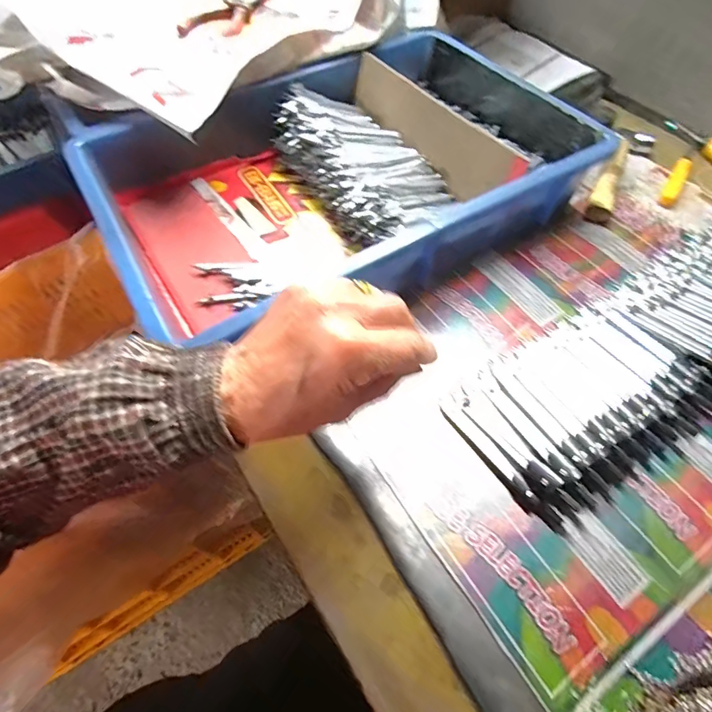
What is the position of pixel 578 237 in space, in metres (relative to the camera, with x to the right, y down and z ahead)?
(0.222, -0.118, 0.435)

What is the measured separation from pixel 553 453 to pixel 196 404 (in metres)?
0.235

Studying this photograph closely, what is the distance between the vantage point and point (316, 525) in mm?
294

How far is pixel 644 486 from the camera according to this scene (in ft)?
0.996

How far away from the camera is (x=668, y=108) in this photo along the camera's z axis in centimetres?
51.6

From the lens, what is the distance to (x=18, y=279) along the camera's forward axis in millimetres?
583

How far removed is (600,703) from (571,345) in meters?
0.234

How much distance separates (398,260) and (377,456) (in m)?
0.151

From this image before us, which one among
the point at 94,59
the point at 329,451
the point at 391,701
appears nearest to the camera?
the point at 391,701

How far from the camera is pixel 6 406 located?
0.722 ft

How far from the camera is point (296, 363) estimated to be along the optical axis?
7.90 inches

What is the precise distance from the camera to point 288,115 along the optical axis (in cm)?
46.6

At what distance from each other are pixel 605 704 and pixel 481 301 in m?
0.287

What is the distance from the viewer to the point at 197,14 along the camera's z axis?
476 millimetres

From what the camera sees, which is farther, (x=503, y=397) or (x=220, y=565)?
(x=220, y=565)

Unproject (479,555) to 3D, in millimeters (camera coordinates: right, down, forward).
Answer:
(80, 128, 280)

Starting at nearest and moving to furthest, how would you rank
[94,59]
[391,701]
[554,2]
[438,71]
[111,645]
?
[391,701] → [94,59] → [438,71] → [554,2] → [111,645]

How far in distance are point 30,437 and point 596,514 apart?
1.106 feet

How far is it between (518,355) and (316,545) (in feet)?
0.701

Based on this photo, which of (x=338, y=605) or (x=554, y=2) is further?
(x=554, y=2)

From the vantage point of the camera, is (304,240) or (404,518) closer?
(404,518)

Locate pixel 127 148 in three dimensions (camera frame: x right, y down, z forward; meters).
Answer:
(-0.224, -0.204, 0.427)

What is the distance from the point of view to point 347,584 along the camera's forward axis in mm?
275
